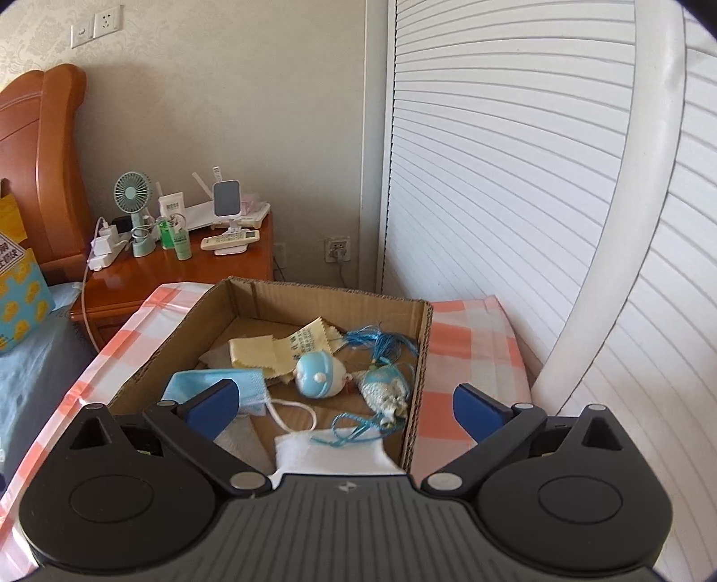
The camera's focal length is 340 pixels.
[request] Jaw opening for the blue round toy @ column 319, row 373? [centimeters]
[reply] Close to 4.8 cm.
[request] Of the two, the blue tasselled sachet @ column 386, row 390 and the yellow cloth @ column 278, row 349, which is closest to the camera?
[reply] Pretty sure it's the blue tasselled sachet.
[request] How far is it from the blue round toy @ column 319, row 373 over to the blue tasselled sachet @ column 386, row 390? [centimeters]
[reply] The distance is about 6.2 cm.
